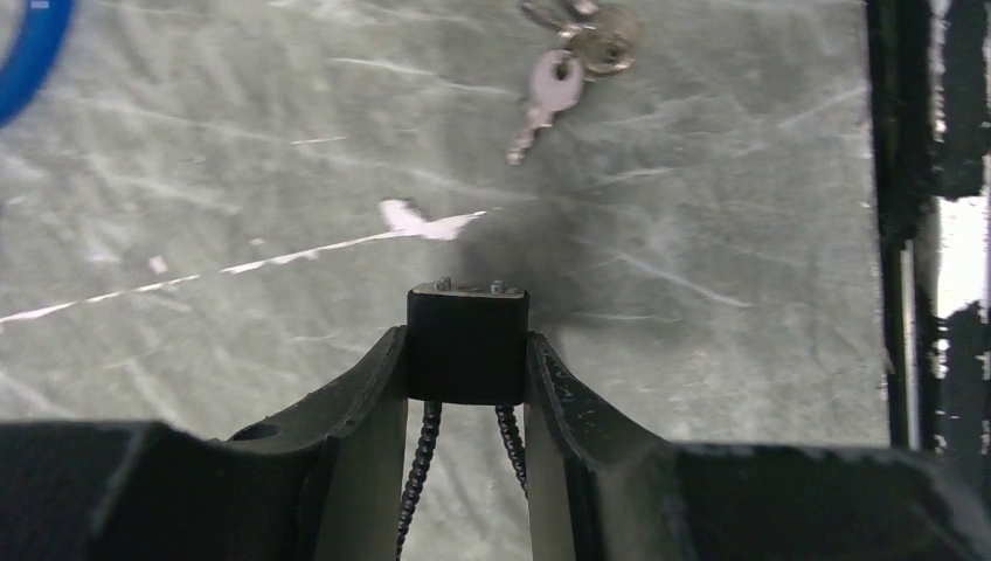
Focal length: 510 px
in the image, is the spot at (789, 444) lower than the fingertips Yes.
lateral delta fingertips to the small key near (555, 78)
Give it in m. 0.022 meters to the right, more or less.
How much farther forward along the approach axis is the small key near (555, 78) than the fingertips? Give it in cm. 4.6 centimeters or so.
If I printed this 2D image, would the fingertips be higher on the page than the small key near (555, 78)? No.
